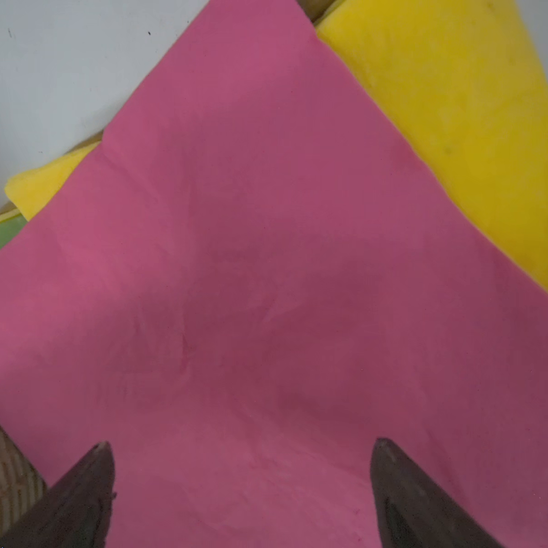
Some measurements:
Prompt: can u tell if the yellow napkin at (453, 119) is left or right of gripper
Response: right

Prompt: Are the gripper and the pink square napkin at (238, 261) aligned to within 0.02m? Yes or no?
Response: no

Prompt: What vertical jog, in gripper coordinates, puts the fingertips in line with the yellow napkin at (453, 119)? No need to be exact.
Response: up: 9cm

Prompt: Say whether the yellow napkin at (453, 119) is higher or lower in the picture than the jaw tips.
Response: higher

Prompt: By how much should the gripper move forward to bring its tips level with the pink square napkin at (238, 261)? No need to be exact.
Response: approx. 4cm

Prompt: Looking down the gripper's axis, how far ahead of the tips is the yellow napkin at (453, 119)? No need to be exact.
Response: approx. 5cm

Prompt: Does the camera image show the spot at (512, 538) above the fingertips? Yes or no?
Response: no

